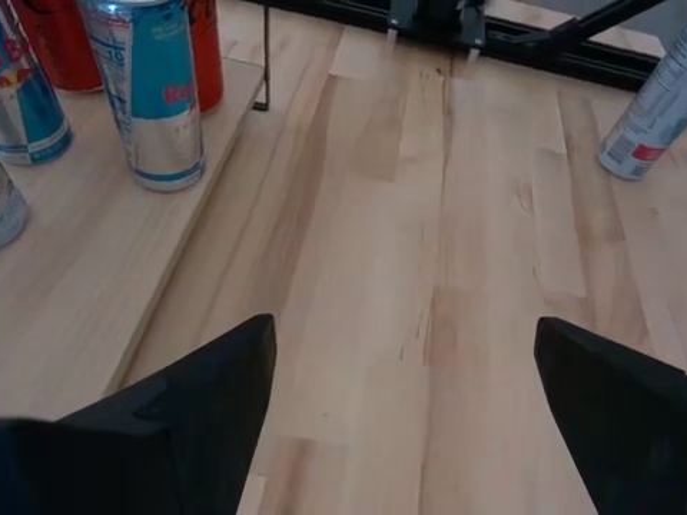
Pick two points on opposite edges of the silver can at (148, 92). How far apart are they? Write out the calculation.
True span ≈ 4.8 cm
Edges: (109, 98), (194, 85)
Span in the image = √((194 − 109)² + (98 − 85)²) = 86 px
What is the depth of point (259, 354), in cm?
8.8
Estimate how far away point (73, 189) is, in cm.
31.7
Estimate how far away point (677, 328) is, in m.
0.393
